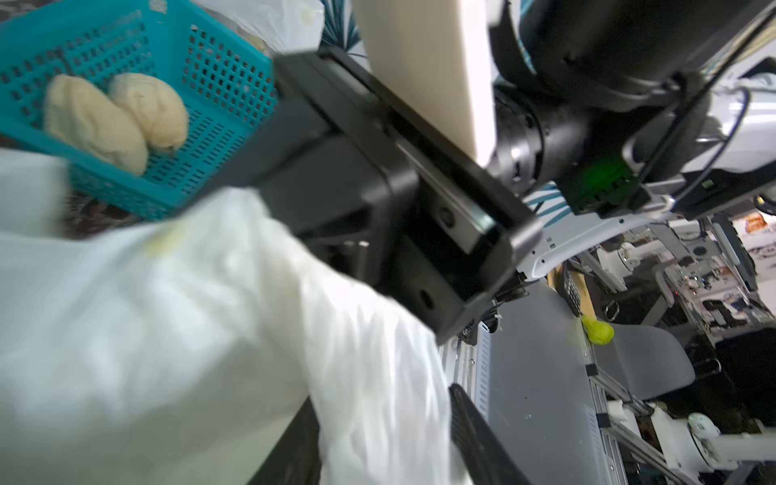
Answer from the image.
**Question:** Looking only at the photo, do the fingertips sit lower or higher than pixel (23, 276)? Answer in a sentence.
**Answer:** The fingertips are lower in the photo.

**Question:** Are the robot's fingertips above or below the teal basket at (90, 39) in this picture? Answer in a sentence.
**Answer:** The robot's fingertips appear below the teal basket at (90, 39) in the picture.

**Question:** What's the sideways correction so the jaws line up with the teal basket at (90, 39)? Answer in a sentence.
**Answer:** To line the gripper up with the teal basket, it needs to move 28.9 cm to the left.

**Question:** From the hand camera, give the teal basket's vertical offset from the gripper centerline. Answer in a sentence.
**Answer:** For the arm to point straight at the teal basket, its up/down shift in the gripper's own frame is 13.3 cm up.

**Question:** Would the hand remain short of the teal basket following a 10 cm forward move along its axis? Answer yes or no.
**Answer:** yes

